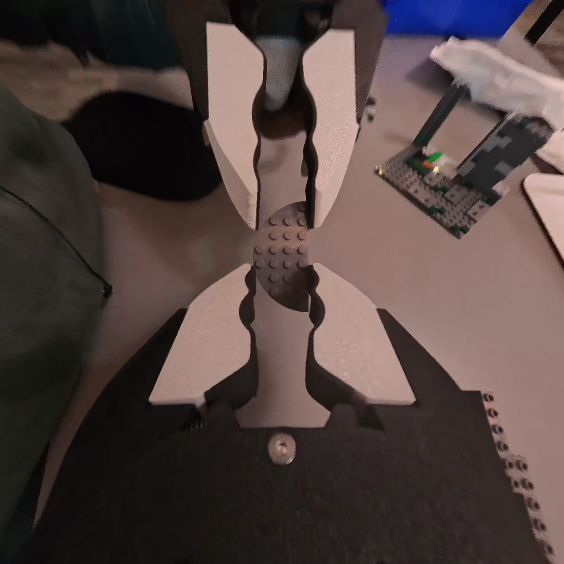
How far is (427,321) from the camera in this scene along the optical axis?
225 mm

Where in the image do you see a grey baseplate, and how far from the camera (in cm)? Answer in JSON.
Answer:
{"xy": [427, 195], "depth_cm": 28.0}

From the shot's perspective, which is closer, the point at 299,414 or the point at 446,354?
the point at 299,414

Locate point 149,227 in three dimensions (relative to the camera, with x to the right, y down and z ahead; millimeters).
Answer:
(-132, -54, 236)

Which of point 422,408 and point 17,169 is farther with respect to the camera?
point 17,169

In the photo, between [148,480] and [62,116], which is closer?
[148,480]

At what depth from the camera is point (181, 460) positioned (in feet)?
0.156

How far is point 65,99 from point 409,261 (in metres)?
1.769

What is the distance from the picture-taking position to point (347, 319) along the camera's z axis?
8.9 cm

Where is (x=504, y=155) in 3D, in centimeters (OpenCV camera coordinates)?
(24.3, -13.8, 25.8)

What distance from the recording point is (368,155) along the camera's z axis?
30.9 cm

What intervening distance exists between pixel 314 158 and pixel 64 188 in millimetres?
197

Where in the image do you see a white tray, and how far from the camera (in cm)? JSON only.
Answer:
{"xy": [546, 213], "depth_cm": 29.1}

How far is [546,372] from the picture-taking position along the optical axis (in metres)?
0.215

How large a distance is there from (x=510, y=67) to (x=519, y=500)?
0.494 metres

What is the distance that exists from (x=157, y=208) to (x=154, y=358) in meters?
0.218

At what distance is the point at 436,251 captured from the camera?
10.16 inches

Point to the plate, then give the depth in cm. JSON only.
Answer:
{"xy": [282, 253], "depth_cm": 13.4}

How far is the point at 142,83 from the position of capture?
0.322 metres

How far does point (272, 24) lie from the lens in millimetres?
118
